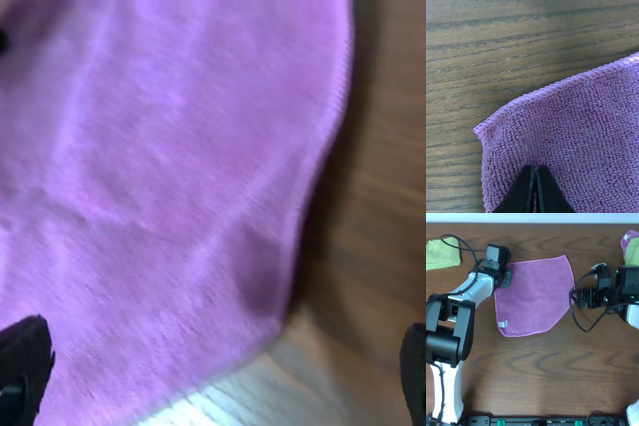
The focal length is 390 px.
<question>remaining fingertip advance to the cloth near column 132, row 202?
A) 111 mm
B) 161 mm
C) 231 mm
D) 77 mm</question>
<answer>A) 111 mm</answer>
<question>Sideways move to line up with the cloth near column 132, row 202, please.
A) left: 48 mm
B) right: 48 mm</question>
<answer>A) left: 48 mm</answer>
